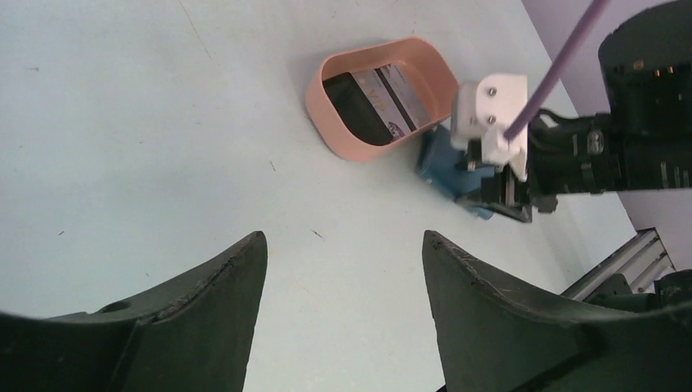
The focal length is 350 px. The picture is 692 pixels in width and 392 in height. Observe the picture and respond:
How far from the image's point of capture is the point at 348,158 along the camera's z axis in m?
0.336

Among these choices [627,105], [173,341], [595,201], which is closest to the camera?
[173,341]

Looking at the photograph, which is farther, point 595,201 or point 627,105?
point 595,201

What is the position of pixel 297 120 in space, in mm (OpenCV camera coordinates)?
(-48, -73, 333)

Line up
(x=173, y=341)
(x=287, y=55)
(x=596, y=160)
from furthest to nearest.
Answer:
(x=287, y=55)
(x=596, y=160)
(x=173, y=341)

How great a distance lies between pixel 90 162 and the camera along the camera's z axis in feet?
0.781

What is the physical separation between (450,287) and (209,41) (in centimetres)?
30.7

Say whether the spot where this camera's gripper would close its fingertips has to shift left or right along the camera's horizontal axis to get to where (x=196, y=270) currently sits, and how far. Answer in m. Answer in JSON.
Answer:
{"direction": "left", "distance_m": 0.042}

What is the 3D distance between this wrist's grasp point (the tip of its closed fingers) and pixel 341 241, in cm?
16.9

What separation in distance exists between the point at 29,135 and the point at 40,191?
0.039 m

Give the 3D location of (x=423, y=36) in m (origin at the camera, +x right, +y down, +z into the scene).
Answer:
(0.106, -0.223, 0.484)

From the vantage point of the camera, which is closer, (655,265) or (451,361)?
(451,361)

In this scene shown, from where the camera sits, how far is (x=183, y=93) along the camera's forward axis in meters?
0.286

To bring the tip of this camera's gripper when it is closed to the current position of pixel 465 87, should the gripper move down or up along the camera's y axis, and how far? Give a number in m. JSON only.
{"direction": "up", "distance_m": 0.091}

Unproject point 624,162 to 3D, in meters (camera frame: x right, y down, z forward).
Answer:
(0.189, -0.024, 0.238)

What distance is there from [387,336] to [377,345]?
0.042 feet

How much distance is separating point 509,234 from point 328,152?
0.852ft

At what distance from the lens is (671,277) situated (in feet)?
1.304

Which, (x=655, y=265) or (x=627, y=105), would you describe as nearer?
(x=627, y=105)

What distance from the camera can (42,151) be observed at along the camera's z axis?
226 mm

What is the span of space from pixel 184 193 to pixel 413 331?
0.759ft

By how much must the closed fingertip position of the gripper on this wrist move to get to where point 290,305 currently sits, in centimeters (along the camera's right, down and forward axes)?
(-4.3, 6.7, 12.6)

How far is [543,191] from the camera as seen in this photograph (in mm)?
279

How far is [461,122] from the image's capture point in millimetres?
230

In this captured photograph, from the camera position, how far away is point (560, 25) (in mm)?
699

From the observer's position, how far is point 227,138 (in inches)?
11.53

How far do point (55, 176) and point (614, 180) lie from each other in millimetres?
378
